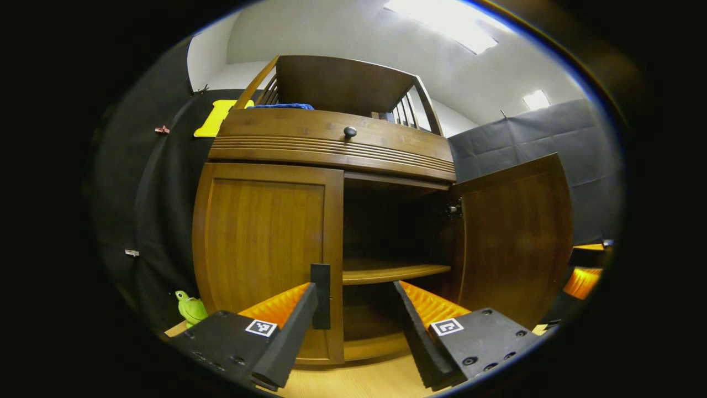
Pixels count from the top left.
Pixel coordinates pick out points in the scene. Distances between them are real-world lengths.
How far apart, point to point, are the spot at [315, 98] and the spot at [464, 199]? Round it.
0.80 metres
How far apart, point to point, are the spot at [355, 121] and the spot at [299, 269]? Round it.
0.35 metres
How far apart, point to point, are the spot at [375, 320] and the spot at [468, 223]? Round it.
0.51 metres
How far into the scene is the spot at [299, 269], counting from the camera? Round it.
0.27 metres
How far is the spot at [468, 223] from me, looking through this camera? Round it.
0.33 metres
What depth would a depth sensor at the camera report for the spot at [375, 320]? Round it.
0.51 metres
How far into the scene is the spot at [270, 169], counting from the camera? Round it.
0.28 metres
